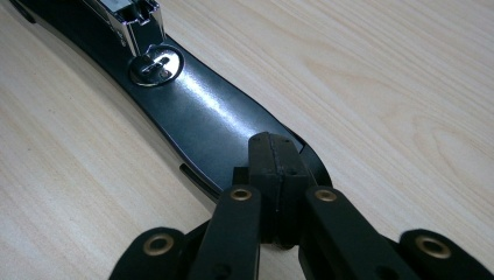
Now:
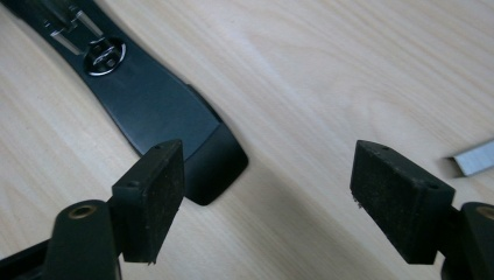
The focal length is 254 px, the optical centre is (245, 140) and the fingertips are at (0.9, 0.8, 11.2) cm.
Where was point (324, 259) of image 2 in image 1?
out of view
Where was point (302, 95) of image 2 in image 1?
[367, 121]
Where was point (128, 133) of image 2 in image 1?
[190, 155]
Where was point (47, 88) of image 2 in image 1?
[63, 100]
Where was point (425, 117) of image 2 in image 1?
[486, 146]
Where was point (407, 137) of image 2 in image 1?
[477, 166]
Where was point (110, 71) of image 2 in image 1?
[162, 83]
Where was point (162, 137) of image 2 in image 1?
[236, 161]
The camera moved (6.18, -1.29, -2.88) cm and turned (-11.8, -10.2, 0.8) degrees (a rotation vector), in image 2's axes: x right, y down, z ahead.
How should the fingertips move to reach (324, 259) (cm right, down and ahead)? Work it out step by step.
Match in image 1: out of view, so can't triangulate
Depth: about 13.7 cm
Right of the camera = (x - centre x) * depth / focal length = (324 - 245) * 13.7 / 254 = 4.3 cm
Down from the camera = (y - centre y) * depth / focal length = (259 - 140) * 13.7 / 254 = 6.4 cm
Offset = (right, down, depth) - fingertips = (4.3, 6.4, 13.7) - (0.9, 0.8, 11.2) = (3.4, 5.6, 2.5) cm
If I closed now, would that point be between the fingertips? no
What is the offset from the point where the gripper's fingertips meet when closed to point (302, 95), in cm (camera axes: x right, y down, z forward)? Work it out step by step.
Match in image 1: (367, 121)
Lens distortion: small
Corrected for the turn = (367, 121) rotated by (11.8, 10.2, -0.8) degrees = (435, 59)
Parallax in x = 435 - 302 = 133 px
Pixels from centre = 435 - 245 = 190 px
Depth = (focal length * move right - pixels from centre * move ahead) / parallax = (254 * 6.18 - 190 * (-2.88)) / 133 = (1569.72 - (-547.2)) / 133 = 2116.92 / 133 = 15.9 cm
Right of the camera = (x - centre x) * depth / focal length = (302 - 245) * 15.9 / 254 = 3.6 cm
Down from the camera = (y - centre y) * depth / focal length = (95 - 140) * 15.9 / 254 = -2.8 cm
Offset = (right, down, depth) - fingertips = (3.6, -2.8, 15.9) - (0.9, 0.8, 11.2) = (2.7, -3.6, 4.7) cm
If I closed now, would that point be between the fingertips? no
